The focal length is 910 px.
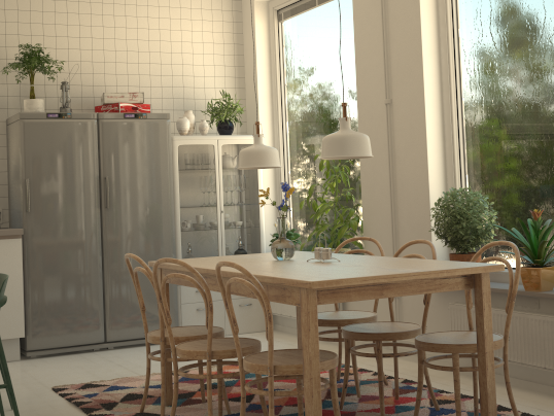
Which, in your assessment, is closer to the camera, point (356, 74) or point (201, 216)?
point (356, 74)

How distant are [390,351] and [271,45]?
2.96 metres

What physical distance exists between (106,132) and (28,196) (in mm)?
750

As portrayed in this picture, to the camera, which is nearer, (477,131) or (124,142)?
(477,131)

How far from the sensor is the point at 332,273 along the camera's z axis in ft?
11.9

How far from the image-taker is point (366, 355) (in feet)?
14.2

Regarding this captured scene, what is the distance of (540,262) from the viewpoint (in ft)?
15.4

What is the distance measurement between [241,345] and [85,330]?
2.89 m

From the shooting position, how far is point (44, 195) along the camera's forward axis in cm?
657

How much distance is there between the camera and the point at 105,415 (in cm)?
465

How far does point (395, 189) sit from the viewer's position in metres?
5.91

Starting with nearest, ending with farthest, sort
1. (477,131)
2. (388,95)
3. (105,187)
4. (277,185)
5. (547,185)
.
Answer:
(547,185), (477,131), (388,95), (105,187), (277,185)

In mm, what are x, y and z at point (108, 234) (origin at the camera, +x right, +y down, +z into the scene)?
(-1247, 193, 6782)

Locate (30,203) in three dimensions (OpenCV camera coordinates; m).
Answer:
(-1.76, -0.03, 6.52)

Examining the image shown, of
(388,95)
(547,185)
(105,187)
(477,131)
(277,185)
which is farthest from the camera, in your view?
(277,185)

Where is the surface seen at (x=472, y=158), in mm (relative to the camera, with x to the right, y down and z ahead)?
(1173, -301, 5485)

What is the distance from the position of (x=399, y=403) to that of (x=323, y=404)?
0.38 meters

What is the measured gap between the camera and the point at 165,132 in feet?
22.9

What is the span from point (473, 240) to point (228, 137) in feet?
8.78

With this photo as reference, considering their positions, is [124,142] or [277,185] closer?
[124,142]

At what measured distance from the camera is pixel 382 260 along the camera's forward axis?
167 inches

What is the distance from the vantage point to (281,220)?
14.8ft

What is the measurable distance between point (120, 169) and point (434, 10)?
8.62 ft
